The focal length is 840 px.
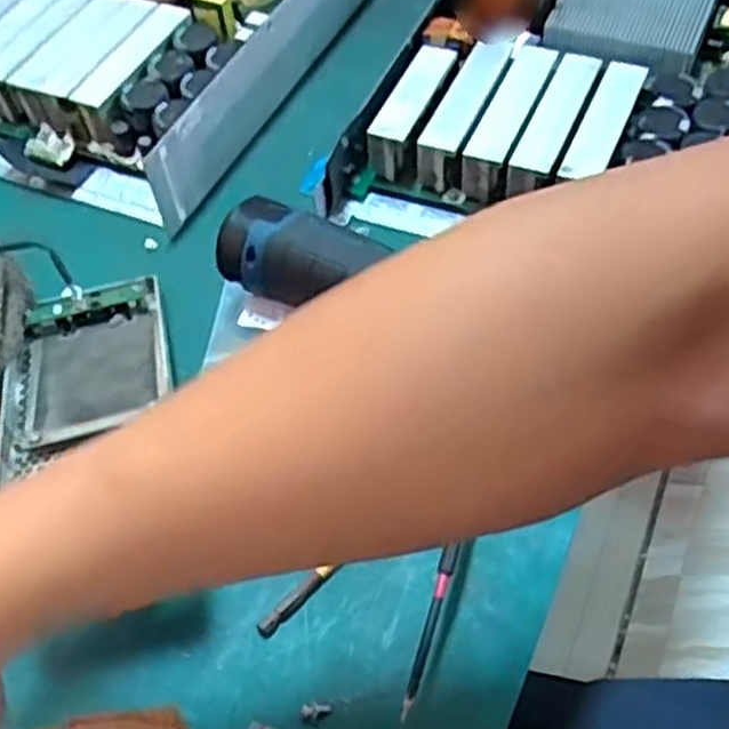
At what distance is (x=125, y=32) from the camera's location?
0.65 meters

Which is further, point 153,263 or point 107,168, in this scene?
point 107,168

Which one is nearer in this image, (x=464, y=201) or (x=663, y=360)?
(x=663, y=360)

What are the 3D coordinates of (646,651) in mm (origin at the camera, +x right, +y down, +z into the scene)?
(400, 407, 1123)

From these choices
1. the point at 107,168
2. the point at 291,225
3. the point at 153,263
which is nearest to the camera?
the point at 291,225

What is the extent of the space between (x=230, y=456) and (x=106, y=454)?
0.03 meters

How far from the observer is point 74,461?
0.723ft

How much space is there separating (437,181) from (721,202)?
34.6 cm

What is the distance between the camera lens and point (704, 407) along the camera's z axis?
21.5cm

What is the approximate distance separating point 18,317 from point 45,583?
0.30 metres

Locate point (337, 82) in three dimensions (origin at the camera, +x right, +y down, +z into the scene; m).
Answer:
(-0.017, -0.196, 0.663)

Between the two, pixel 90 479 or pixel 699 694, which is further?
pixel 699 694

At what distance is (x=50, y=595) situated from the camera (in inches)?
8.44

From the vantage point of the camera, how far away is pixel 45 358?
0.47m

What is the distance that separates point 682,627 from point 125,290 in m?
0.95

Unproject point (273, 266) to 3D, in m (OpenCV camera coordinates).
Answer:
(-0.047, -0.048, 0.473)

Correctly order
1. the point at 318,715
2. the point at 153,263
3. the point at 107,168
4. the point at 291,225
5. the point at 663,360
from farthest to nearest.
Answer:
the point at 107,168 → the point at 153,263 → the point at 291,225 → the point at 318,715 → the point at 663,360

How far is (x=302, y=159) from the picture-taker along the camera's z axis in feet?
1.97

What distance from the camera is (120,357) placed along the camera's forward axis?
45.7 centimetres

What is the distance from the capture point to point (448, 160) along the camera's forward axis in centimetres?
52.7

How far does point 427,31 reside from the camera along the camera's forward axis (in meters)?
0.60

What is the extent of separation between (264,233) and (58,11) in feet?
0.99

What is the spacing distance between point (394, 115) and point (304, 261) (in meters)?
0.13
